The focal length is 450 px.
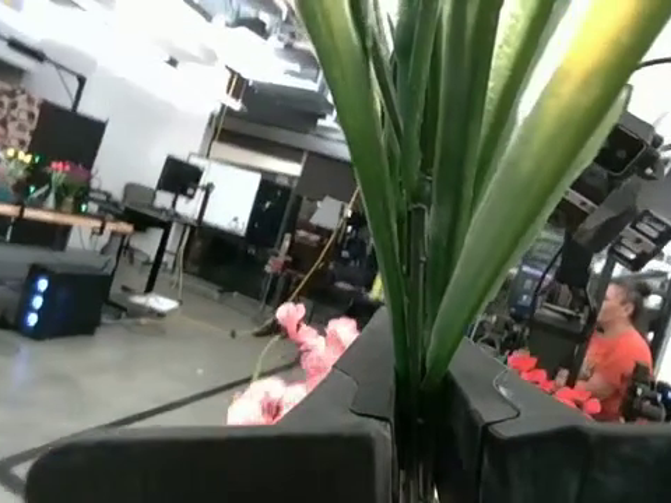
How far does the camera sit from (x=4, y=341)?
295.3cm

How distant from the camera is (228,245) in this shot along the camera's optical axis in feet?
18.328

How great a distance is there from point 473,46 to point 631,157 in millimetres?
417

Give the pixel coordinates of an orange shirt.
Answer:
[610,366]

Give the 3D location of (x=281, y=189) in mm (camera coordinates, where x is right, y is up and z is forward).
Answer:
(-606, 711, 5260)

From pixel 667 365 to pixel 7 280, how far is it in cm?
563.0

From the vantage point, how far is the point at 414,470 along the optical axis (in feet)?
0.262

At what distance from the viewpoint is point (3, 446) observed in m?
1.984

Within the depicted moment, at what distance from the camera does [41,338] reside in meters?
3.139

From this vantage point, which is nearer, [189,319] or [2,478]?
[2,478]

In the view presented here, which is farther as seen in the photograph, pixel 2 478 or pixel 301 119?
pixel 301 119

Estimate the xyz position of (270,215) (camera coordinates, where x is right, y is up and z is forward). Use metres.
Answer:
(-0.735, 0.407, 5.271)

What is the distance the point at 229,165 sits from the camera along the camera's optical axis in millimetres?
5472

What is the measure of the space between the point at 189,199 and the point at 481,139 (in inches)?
171.15

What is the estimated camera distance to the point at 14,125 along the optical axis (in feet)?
13.001

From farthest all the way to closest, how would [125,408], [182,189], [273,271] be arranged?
[273,271] → [182,189] → [125,408]

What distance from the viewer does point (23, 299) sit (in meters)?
3.128

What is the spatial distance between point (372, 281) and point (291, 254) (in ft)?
2.910
